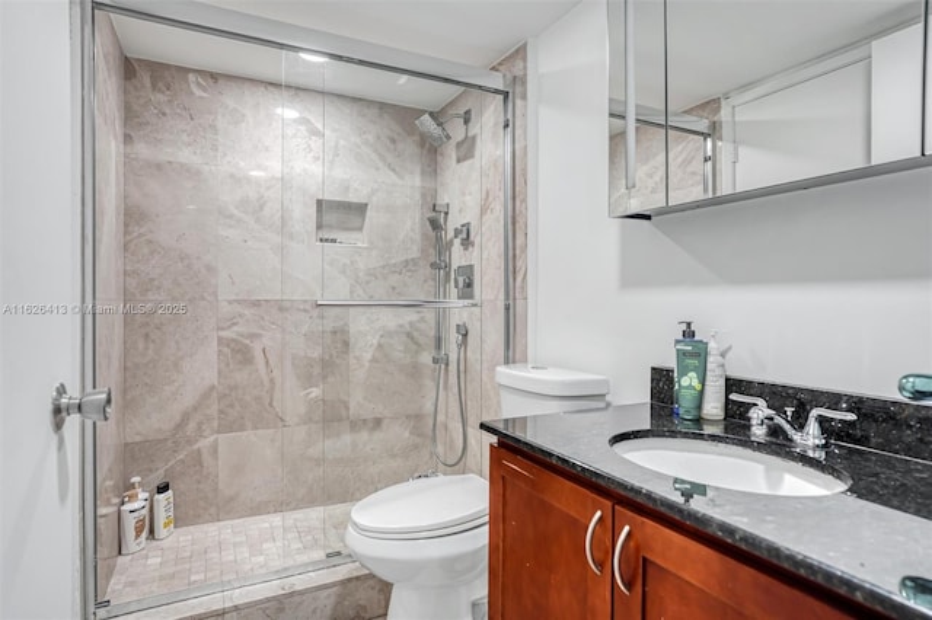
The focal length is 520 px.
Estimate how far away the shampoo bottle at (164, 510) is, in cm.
229.5
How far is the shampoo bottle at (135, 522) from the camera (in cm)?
214.3
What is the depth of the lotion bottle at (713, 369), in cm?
129.6
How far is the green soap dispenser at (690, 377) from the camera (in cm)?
133.2
